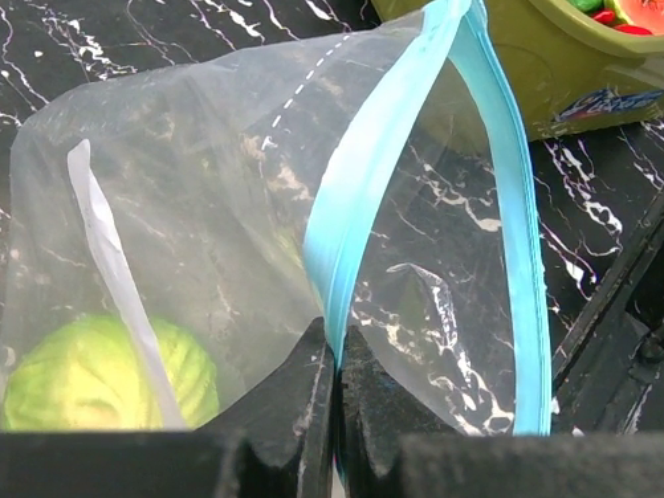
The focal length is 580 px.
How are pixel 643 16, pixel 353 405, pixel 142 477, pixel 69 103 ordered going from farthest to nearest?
1. pixel 643 16
2. pixel 69 103
3. pixel 353 405
4. pixel 142 477

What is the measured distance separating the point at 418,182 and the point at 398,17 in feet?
0.440

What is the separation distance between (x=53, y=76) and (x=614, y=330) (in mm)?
470

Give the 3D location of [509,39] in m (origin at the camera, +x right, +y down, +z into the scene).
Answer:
(0.114, -0.134, 0.366)

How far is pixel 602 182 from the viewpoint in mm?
540

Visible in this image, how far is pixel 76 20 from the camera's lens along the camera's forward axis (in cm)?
41.1

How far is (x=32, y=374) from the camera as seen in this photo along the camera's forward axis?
30.9 centimetres

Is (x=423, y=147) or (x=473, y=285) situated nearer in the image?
(x=473, y=285)

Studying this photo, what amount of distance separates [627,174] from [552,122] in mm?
163

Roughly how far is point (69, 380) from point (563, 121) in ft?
1.301

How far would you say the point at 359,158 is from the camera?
126mm

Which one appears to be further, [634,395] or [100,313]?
[634,395]

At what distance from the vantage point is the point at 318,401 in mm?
94

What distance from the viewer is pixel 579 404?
43.3cm

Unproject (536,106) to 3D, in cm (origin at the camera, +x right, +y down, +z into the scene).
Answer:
(14.8, -10.3, 41.3)

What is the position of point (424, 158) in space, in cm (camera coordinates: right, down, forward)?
(7.7, -7.5, 47.5)

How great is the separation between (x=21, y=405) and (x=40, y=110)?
0.190 meters

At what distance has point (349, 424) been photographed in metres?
0.081

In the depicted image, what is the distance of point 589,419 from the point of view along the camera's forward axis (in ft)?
1.408

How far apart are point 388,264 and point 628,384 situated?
0.225 m

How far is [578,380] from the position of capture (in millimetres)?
441

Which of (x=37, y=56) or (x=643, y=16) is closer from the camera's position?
(x=37, y=56)

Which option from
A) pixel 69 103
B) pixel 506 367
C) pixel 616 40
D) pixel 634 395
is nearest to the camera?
pixel 616 40
